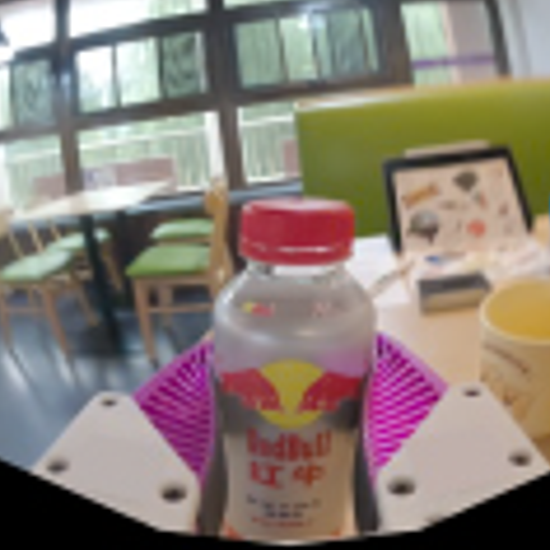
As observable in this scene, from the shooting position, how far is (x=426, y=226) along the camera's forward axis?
2.248 feet

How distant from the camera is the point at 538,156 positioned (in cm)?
111.8

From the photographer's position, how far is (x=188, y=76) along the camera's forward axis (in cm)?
285.5

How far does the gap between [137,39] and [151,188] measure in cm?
124.6

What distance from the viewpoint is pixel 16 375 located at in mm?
1807

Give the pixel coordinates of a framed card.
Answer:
[459,202]

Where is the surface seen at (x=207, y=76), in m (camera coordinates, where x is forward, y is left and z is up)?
(2.856, 0.544, 1.506)

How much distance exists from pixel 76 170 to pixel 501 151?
316.8cm

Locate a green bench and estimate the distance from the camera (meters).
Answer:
(468,128), 1.158 meters

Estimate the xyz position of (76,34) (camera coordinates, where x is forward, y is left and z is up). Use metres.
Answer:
(2.634, 1.690, 1.859)

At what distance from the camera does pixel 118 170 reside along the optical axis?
3.110 meters

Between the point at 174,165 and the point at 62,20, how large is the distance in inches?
62.45

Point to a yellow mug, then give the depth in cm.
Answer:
(547, 356), 19.4 cm

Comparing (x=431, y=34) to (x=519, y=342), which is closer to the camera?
(x=519, y=342)

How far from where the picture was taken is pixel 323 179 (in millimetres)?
1340

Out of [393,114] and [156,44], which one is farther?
[156,44]

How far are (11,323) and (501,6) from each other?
14.474 ft

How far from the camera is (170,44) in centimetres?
274.4

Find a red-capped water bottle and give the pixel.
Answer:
(291,365)

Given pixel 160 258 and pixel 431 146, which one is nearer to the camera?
pixel 431 146

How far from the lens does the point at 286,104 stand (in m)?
2.936
